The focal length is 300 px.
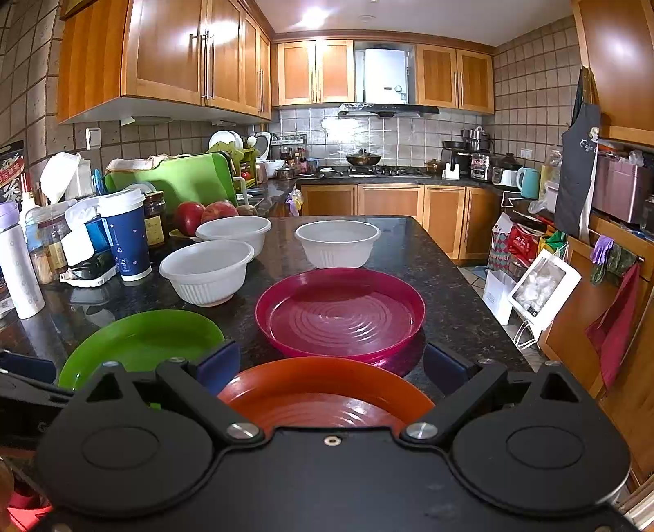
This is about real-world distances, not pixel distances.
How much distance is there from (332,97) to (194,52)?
175.5 centimetres

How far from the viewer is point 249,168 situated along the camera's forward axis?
2.225 metres

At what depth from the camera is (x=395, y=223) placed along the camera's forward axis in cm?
69.7

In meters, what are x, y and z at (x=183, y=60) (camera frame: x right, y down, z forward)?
(-0.612, -0.850, 0.908)

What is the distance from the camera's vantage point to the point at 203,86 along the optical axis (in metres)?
1.116

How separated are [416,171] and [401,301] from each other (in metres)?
2.736

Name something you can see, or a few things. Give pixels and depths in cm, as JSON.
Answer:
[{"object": "magenta plate", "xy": [340, 314], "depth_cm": 35.1}]

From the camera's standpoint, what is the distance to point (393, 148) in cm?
298.6

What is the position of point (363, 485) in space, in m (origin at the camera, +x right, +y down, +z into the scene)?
(0.005, 0.036, 0.042)

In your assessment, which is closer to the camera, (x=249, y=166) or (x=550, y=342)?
(x=550, y=342)

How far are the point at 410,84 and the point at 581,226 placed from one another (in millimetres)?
2070

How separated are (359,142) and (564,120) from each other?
2025 millimetres

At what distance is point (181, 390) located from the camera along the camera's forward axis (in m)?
0.068

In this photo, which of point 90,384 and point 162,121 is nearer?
point 90,384

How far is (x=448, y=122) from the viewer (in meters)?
2.817

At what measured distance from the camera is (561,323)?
135.3cm

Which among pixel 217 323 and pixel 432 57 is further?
pixel 432 57

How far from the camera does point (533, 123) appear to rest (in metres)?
1.873
